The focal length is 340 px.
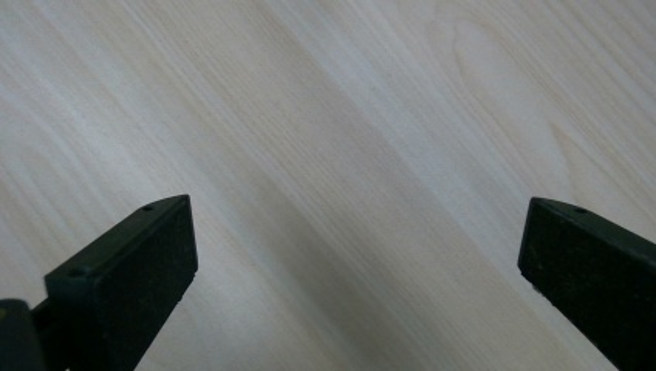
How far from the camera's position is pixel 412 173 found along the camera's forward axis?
0.16m

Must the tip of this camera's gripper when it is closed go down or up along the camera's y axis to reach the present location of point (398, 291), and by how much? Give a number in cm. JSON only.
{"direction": "down", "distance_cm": 4.2}

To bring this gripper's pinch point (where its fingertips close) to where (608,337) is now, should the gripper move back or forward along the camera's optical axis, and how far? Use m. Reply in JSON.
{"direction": "back", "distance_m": 0.044}

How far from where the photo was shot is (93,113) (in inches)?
5.86

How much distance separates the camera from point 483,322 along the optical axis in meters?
0.15

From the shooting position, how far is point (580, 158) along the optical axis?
0.539 ft

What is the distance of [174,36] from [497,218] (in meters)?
0.17

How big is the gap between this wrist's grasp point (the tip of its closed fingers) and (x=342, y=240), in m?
0.04

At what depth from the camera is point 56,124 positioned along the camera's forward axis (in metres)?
0.15

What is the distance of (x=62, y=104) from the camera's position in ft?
0.49

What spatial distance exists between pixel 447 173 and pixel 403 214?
0.03 meters

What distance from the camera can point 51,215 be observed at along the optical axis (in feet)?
0.47

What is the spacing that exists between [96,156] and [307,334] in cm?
12.2

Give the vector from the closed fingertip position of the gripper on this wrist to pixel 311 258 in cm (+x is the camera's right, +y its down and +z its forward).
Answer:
(-1.6, 2.7, 3.9)

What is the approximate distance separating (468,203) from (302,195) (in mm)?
78

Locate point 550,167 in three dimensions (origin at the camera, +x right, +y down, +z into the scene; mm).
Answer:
(108, -8, 163)

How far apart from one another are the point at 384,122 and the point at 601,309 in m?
0.11

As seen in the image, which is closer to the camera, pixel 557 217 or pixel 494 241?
pixel 557 217

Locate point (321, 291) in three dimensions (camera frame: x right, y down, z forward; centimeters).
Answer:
(-0.3, 4.8, 15.0)

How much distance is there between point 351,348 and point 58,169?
0.498 feet

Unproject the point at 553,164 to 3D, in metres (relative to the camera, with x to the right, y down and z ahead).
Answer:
(0.110, -0.010, 0.163)

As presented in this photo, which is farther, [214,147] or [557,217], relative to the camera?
[214,147]

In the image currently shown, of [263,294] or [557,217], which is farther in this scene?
[263,294]

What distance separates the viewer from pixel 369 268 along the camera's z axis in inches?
6.02

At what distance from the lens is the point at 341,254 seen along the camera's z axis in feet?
0.50
